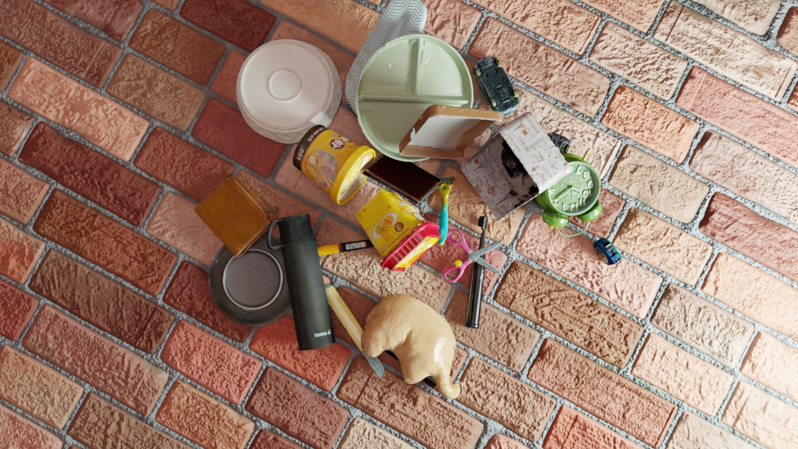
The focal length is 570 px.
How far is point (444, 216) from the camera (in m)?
1.067
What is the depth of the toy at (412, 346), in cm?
104.0
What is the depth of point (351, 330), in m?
1.062
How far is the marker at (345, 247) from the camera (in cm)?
108.6
